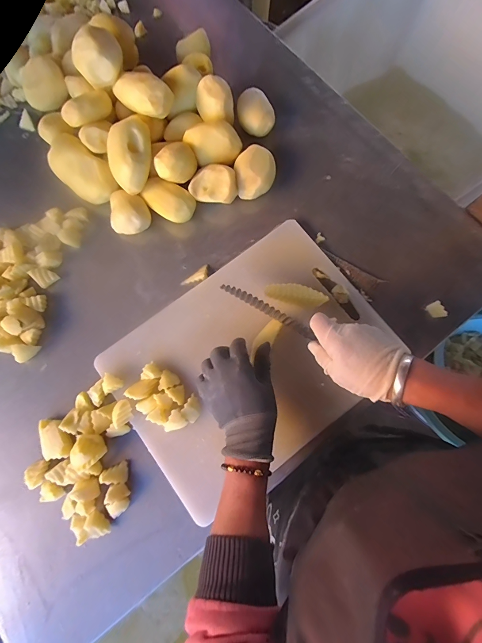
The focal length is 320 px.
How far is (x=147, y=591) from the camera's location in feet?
1.355

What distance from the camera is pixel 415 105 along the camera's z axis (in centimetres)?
122.8

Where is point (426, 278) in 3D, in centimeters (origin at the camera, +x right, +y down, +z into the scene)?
(30.0, -7.0, 51.1)

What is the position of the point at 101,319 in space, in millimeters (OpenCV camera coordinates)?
(-234, -4, 530)

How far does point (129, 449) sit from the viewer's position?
44.6 cm

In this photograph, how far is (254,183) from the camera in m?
0.498

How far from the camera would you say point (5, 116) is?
59.3 centimetres

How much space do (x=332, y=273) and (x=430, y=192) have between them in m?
0.233

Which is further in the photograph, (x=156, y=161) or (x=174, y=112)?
(x=174, y=112)

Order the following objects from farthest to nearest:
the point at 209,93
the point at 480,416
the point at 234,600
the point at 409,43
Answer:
the point at 409,43 > the point at 209,93 > the point at 480,416 > the point at 234,600

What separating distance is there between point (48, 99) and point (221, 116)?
1.103 ft

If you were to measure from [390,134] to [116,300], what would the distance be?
1174mm

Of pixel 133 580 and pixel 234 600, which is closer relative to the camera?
pixel 234 600

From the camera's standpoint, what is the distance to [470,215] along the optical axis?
1.728 ft

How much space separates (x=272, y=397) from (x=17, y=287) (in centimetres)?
42.6

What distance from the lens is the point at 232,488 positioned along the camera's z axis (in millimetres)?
336

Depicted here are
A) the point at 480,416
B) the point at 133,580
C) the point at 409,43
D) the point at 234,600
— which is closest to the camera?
the point at 234,600

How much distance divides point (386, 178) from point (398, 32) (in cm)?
99.2

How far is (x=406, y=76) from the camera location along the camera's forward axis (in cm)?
120.1

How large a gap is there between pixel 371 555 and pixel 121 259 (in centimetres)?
52.2

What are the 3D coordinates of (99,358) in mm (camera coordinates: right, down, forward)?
(-207, 54, 461)

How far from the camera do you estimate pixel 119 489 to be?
16.50 inches

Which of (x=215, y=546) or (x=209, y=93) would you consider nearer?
(x=215, y=546)
